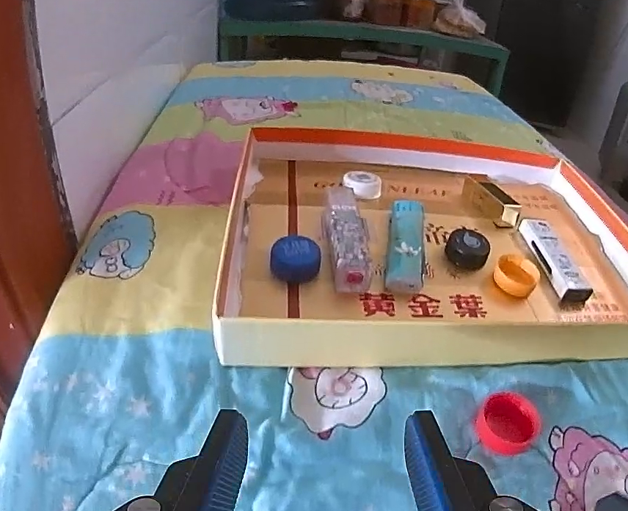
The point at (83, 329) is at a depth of 9 inches.
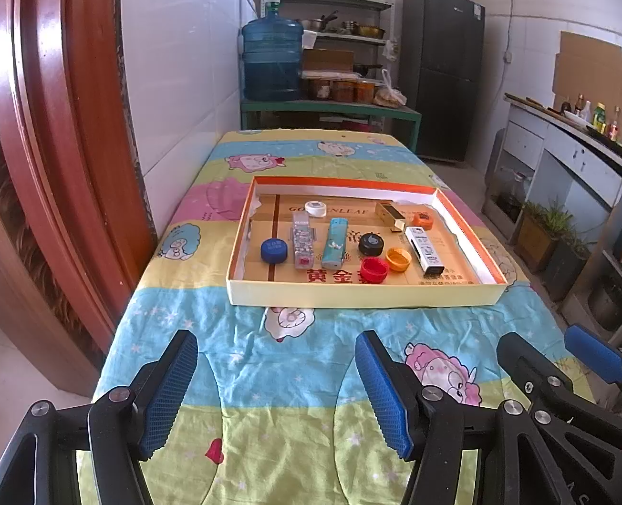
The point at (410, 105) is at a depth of 79 inches.
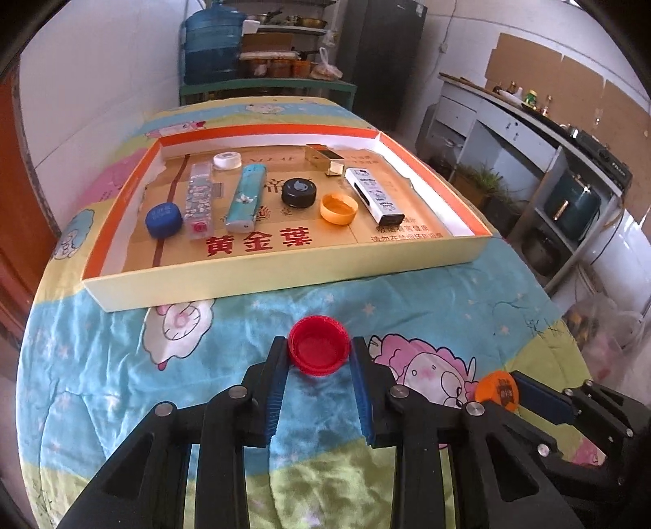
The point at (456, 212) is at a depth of 8 inches.
